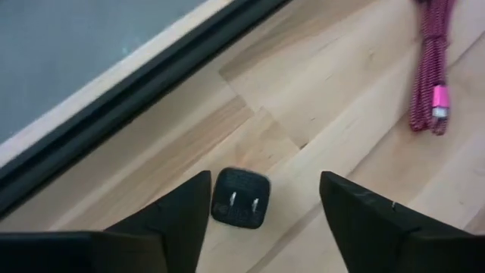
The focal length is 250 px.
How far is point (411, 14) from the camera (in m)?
0.212
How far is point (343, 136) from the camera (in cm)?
19.0
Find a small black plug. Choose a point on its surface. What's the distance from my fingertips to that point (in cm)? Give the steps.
Where the fingertips would meet: pixel (267, 181), depth ≈ 11.0 cm
Small black plug: pixel (240, 198), depth ≈ 13.7 cm
Ahead = object depth - fingertip depth = 13.7 - 11.0 = 2.7 cm
Right of the fingertips ≈ -1.2 cm
Down from the fingertips ≈ 1.4 cm
Total distance = sqrt(ahead^2 + right^2 + down^2) = sqrt(2.7^2 + (-1.2)^2 + 1.4^2) = 3.3 cm
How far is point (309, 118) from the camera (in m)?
0.189
